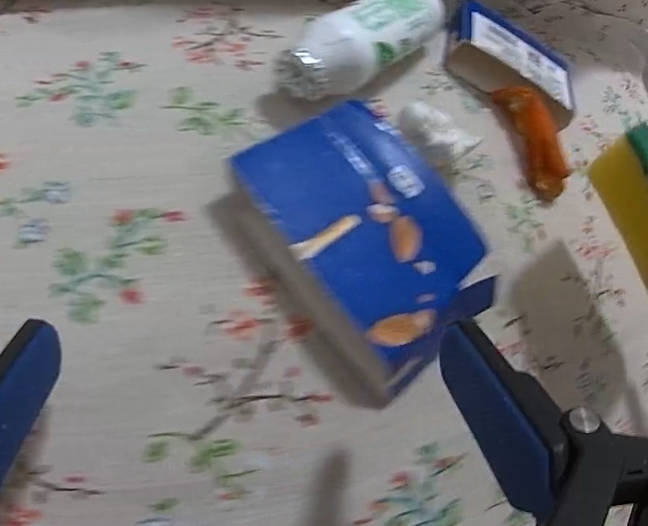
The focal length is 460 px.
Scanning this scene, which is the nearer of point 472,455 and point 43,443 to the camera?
point 43,443

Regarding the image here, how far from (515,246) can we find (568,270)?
41 mm

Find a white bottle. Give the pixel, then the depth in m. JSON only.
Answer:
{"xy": [361, 44], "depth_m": 0.191}

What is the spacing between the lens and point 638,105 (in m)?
0.354

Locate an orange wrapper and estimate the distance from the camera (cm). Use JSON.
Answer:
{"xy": [537, 138], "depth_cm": 23.2}

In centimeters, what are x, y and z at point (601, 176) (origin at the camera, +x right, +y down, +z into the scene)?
(11.5, -3.0, 16.2)

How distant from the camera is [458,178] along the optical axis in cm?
21.8

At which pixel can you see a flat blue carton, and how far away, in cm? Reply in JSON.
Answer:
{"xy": [515, 55], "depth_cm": 24.7}

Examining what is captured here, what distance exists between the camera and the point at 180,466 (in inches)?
5.18

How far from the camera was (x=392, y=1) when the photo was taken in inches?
8.10

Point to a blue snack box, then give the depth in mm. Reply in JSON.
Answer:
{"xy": [361, 235], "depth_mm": 161}

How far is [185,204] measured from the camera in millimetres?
165

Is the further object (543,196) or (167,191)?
(543,196)

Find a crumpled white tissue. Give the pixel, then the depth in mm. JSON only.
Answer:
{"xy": [436, 127], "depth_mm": 197}

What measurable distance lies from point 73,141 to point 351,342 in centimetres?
13.0

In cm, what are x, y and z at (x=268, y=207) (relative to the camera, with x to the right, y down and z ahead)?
(-1.9, -1.9, 15.4)

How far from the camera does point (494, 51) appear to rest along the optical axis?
240mm

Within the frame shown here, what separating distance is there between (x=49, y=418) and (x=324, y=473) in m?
0.091

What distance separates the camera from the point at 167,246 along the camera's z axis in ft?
0.514

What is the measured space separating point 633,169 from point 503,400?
12.5 centimetres

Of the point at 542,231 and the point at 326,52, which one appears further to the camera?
the point at 542,231

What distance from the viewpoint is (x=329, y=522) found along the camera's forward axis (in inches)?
5.51
